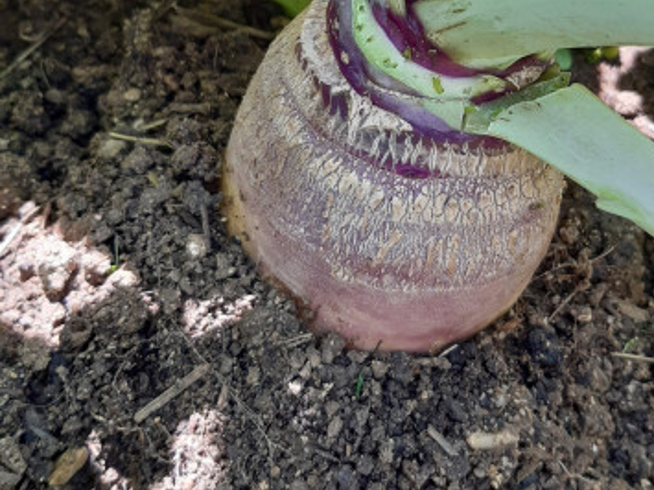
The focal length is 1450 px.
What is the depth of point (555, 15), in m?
0.394
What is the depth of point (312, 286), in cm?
47.6
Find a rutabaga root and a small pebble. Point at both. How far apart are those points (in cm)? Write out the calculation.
Rutabaga root: pixel (376, 203), depth ≈ 45.6 cm
Small pebble: pixel (492, 439), depth ≈ 47.2 cm
Difference in the image plane ≈ 8.7 cm
Depth difference = 47.2 - 45.6 = 1.6 cm
Total distance = sqrt(difference in the image plane^2 + depth difference^2) = sqrt(8.7^2 + 1.6^2) = 8.8 cm
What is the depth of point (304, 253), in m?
0.471
